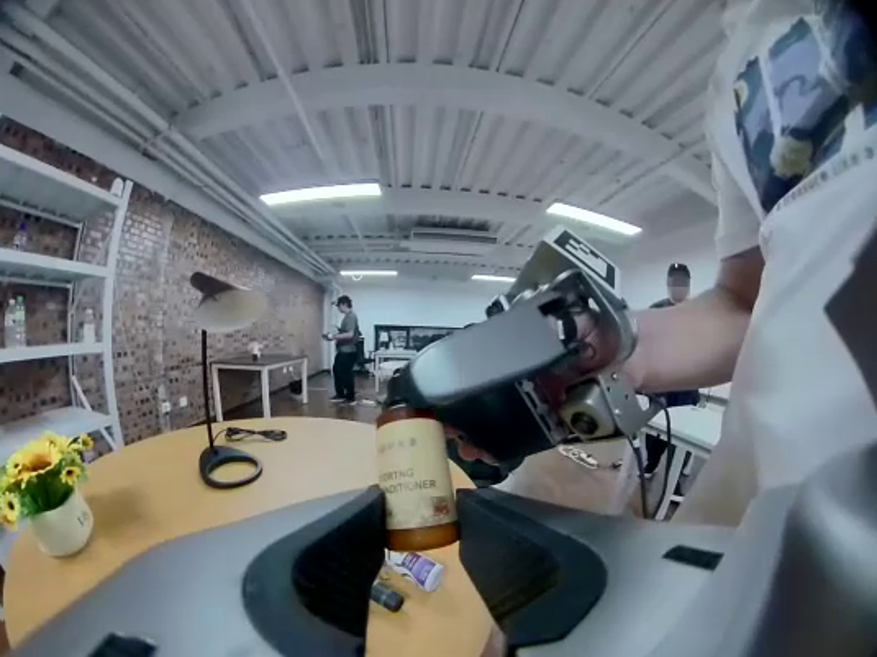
**Question:** I want to know how far the amber bottle is from the camera. Tell me briefly.
**Answer:** Approximately 3.7 in.

**Question:** how wide is the amber bottle, more than 0.5 in?
**Answer:** yes

